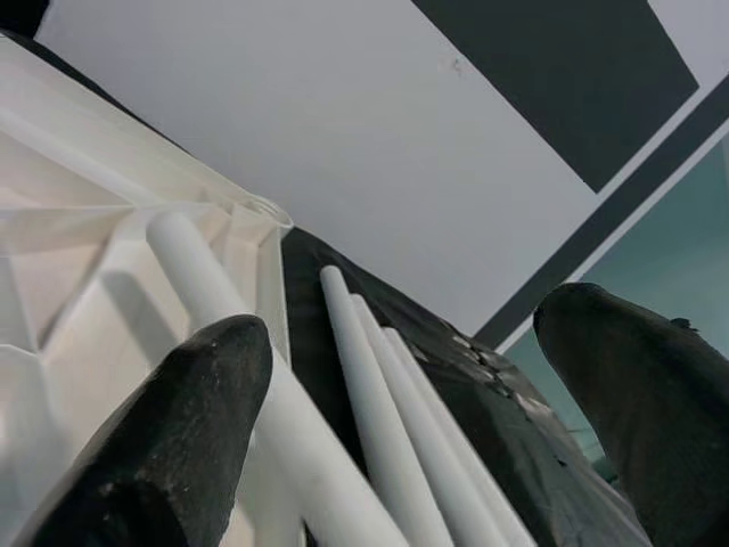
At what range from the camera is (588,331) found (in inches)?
3.51

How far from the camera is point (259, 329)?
0.328 feet

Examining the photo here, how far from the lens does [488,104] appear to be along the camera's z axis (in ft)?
2.343

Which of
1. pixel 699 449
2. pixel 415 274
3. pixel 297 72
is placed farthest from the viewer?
pixel 415 274

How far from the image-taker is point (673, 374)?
0.069 meters

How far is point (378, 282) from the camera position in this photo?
773mm

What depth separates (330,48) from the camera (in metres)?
0.601

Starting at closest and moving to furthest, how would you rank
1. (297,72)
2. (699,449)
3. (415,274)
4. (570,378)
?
(699,449), (570,378), (297,72), (415,274)

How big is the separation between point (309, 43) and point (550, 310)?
59.0cm

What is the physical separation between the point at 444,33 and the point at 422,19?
4.1 cm

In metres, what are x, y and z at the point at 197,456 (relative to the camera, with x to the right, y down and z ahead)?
(-0.026, 0.026, 0.067)

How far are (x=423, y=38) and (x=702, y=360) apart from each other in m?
0.655

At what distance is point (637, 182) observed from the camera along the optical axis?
2.670ft

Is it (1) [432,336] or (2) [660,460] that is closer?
(2) [660,460]

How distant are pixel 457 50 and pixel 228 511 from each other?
68.5 cm

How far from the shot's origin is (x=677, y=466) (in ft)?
0.218

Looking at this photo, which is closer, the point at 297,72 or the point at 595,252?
the point at 297,72

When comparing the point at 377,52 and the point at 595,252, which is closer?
the point at 377,52

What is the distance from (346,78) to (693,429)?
2.089ft

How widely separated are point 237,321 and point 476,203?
745 millimetres

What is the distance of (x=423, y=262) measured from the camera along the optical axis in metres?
0.833

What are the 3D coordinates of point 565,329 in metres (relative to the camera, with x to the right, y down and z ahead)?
(0.040, 0.011, 0.096)

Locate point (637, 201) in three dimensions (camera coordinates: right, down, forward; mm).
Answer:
(473, -133, 830)
